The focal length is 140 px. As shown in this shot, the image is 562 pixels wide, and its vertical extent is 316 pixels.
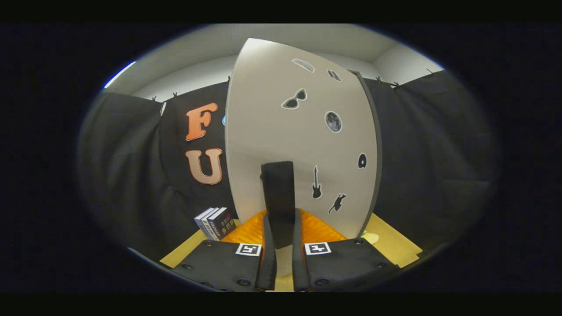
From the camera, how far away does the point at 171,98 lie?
948 mm

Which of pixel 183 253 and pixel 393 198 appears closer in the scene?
pixel 183 253

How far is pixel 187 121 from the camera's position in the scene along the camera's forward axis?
928 millimetres

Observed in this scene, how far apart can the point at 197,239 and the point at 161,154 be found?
32.68 inches

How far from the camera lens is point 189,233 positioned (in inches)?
35.50

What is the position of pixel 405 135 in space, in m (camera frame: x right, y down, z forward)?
(0.965, -0.254, 0.812)

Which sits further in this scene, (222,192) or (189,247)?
(222,192)

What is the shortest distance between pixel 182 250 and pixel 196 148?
32.11 inches

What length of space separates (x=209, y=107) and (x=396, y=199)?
5.581ft

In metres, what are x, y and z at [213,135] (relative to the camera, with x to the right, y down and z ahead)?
(-0.497, -0.228, 0.907)

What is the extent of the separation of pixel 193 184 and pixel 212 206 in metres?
0.241

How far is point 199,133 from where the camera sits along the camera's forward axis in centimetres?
91.3

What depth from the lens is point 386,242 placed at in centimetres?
46.3

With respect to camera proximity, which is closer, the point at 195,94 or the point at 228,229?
the point at 228,229

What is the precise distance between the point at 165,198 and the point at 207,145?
0.650 m

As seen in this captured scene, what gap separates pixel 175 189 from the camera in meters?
0.914

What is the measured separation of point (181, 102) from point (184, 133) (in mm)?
409

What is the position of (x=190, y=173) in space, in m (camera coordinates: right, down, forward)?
(-0.715, 0.083, 0.931)

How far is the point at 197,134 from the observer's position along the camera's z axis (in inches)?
35.95

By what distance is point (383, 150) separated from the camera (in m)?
0.846

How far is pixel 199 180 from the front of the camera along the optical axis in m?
0.932
